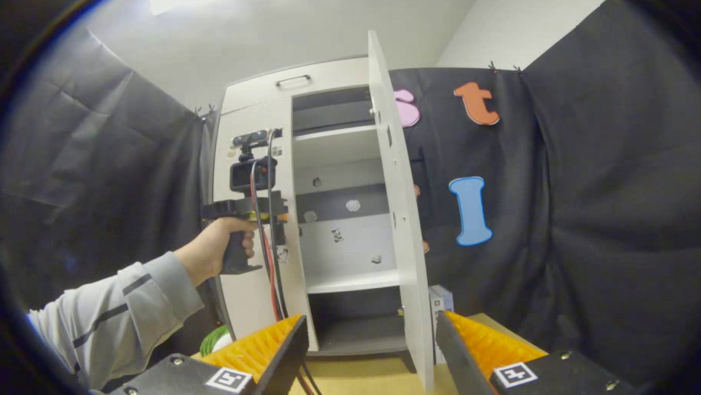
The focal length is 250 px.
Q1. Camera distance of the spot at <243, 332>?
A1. 0.55 m

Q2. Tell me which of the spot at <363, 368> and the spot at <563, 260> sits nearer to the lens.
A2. the spot at <363, 368>

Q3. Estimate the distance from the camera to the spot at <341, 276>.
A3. 0.75 m

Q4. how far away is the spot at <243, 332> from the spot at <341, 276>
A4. 0.37 m

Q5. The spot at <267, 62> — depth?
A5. 1.98 m

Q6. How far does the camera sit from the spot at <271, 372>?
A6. 0.08 m

